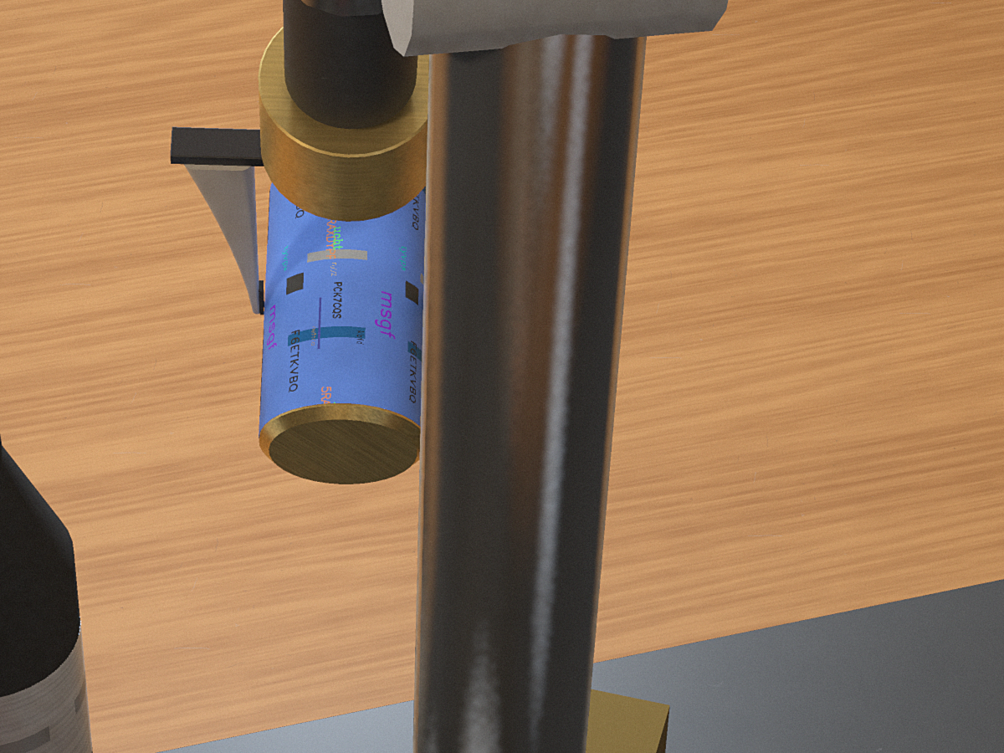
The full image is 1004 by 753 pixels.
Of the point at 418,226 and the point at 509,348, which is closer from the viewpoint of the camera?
the point at 509,348

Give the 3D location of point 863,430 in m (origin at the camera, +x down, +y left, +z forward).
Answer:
(0.045, -0.301, 2.343)

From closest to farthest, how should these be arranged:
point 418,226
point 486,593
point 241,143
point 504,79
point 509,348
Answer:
point 504,79
point 509,348
point 486,593
point 241,143
point 418,226

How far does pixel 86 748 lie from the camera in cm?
110.4

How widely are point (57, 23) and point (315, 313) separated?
69.42 inches

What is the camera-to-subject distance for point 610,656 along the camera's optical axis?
213.1 centimetres

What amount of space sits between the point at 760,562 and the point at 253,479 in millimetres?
413

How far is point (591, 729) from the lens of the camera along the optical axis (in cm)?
117.7

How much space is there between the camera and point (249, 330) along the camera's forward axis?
242.2 centimetres

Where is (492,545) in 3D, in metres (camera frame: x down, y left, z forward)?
(0.045, 0.003, 0.760)

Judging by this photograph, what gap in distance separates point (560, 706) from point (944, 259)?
1.771m

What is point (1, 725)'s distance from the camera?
3.452 feet

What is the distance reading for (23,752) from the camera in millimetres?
1065

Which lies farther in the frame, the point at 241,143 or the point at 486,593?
the point at 241,143

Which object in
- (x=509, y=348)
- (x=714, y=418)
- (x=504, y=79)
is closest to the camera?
(x=504, y=79)

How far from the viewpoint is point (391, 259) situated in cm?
111.0

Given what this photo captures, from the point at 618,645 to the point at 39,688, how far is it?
1.123m

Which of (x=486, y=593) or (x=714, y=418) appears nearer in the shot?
(x=486, y=593)

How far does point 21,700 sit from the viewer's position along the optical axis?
3.441 ft

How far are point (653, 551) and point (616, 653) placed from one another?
4.64 inches

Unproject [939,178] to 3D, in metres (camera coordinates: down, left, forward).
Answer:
(-0.184, -0.407, 2.626)

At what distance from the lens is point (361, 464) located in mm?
1111

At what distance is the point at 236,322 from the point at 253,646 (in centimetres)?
39.4
